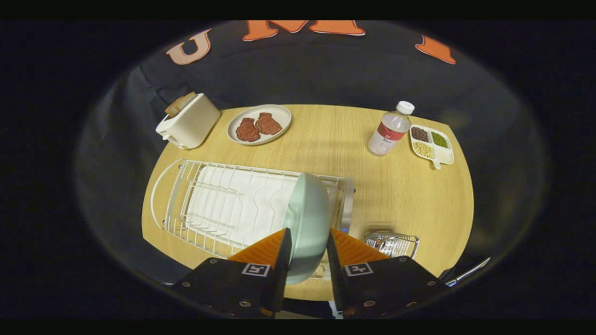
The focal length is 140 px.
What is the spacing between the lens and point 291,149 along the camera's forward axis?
344 millimetres

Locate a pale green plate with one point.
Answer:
(309,214)

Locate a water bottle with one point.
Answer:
(390, 131)

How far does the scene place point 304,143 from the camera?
0.350m

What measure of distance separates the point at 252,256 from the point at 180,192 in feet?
1.369

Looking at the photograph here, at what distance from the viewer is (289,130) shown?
375 mm

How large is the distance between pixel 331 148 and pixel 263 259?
0.300m

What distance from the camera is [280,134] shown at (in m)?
0.353

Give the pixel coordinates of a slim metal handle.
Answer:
[468,273]

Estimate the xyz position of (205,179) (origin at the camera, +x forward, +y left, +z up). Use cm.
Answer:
(32.7, 26.2, -2.3)

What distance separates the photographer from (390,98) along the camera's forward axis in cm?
35.4

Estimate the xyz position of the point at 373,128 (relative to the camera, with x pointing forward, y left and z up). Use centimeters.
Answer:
(35.5, -22.1, 12.6)

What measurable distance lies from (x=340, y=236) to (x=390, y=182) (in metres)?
0.254

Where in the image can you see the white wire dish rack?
(216, 204)

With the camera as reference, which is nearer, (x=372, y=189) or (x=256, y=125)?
(x=372, y=189)

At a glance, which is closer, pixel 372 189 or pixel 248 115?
pixel 372 189

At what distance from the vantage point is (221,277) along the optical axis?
0.164 feet

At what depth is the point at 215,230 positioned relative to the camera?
0.866 feet

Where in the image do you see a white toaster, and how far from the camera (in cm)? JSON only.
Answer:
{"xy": [188, 122], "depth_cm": 30.2}

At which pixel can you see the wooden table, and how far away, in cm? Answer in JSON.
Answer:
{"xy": [402, 189], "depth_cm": 26.8}

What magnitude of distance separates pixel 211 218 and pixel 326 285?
1.025ft

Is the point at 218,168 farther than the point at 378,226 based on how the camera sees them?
Yes

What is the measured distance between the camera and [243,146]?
0.362 metres
